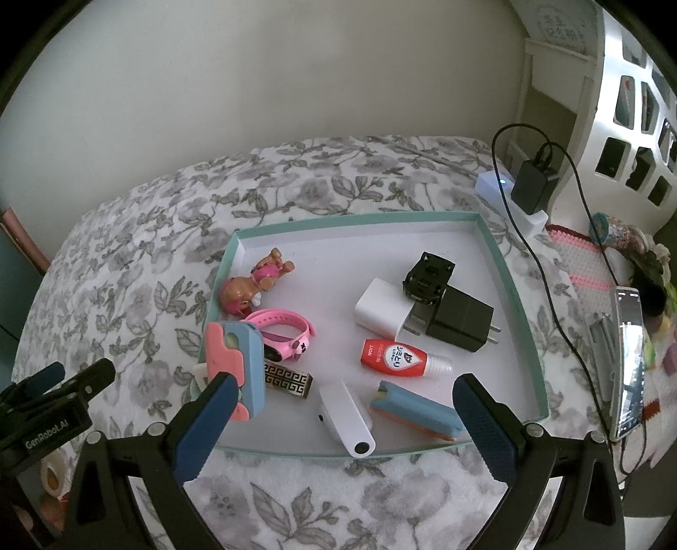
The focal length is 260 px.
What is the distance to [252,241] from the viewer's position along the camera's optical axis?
0.974 feet

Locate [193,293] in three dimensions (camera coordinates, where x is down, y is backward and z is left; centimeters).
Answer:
(-0.5, -28.2, 18.4)

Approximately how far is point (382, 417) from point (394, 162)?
14.78 inches

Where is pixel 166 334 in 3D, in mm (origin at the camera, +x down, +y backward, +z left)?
(43, -256, 211)

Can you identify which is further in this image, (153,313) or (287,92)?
(287,92)

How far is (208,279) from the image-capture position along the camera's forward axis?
11.46 inches

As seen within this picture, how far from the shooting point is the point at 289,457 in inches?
6.66

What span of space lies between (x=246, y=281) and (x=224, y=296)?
25 mm

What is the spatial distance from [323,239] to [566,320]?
0.304 m

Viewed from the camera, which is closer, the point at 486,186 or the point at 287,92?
the point at 486,186

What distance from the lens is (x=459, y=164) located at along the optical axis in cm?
37.5

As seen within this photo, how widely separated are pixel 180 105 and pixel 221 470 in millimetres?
688

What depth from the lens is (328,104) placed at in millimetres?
431

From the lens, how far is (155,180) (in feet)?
1.630

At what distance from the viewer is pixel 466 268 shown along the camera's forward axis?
258 mm

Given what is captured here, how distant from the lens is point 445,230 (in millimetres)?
286

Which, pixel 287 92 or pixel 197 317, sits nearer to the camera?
pixel 197 317
